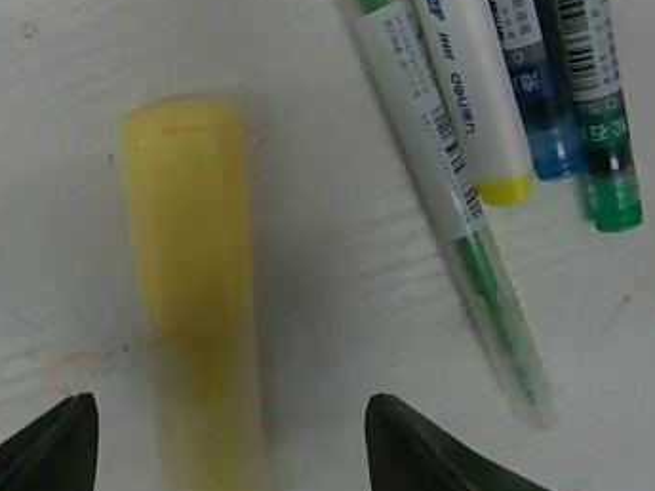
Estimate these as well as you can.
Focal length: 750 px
how wide the green cap at <614, 200> is in metres? Format: JSON
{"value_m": 0.010}
How much is the distance from the green cap at <614, 200> to the yellow cap at <509, 191> in metres? Format: JSON
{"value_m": 0.024}
